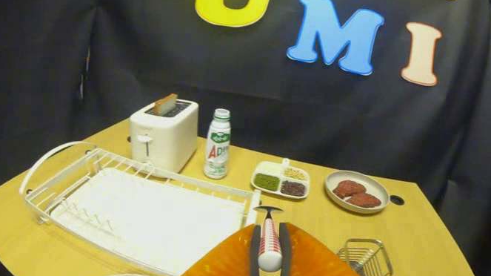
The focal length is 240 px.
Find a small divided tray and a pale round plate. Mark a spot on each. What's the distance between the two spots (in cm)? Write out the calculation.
Small divided tray: at (283, 180), depth ~ 65.5 cm
Pale round plate: at (342, 175), depth ~ 72.7 cm
Offset in the image plane ~ 18.9 cm
Depth offset = 72.7 - 65.5 = 7.2 cm
Total distance = sqrt(offset in the image plane**2 + depth offset**2) = sqrt(18.9**2 + 7.2**2) = 20.2 cm
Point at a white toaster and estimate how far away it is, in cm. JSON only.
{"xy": [164, 143], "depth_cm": 50.2}
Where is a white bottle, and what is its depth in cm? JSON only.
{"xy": [220, 128], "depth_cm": 55.3}
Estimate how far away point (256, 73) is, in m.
0.87
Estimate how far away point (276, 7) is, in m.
0.79
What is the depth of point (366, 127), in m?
0.94
